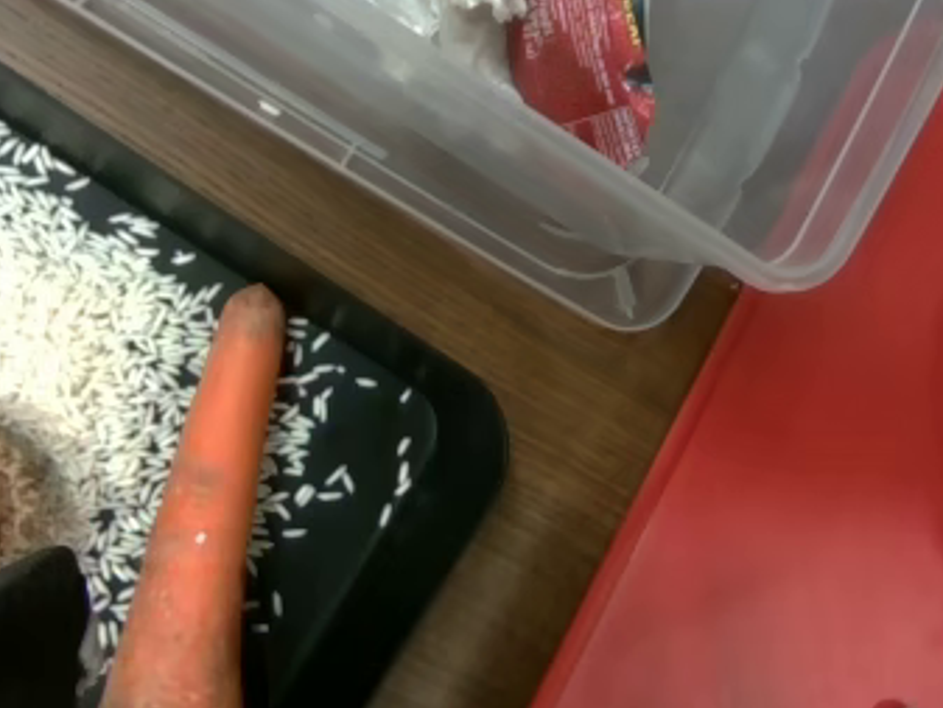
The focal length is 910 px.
Which way should the end effector shift to line up with the red wrapper located at 577,51, left or right? -> right
how far should the hand go to the side and up or down to be in front of the red serving tray located at 770,622
I need it in cm. A rough figure will do. Say it as you would aloud. -> right: eight centimetres, down: eighteen centimetres
How far is the red serving tray located at 770,622 in front of your fingers, counting only the gripper's forward direction in cm? A rough figure will do. Say it as you would aloud. -> seventeen centimetres
How much more forward travel do the fingers need to be level with the red wrapper located at 577,51 in cm? A rough figure will do. Say it as you would aloud. -> eighteen centimetres
In the gripper's frame of reference, is the red wrapper located at 577,51 up or down from the jaws' axis, and how much in cm? A rough figure will do. Say it as you would aloud. -> up: two centimetres
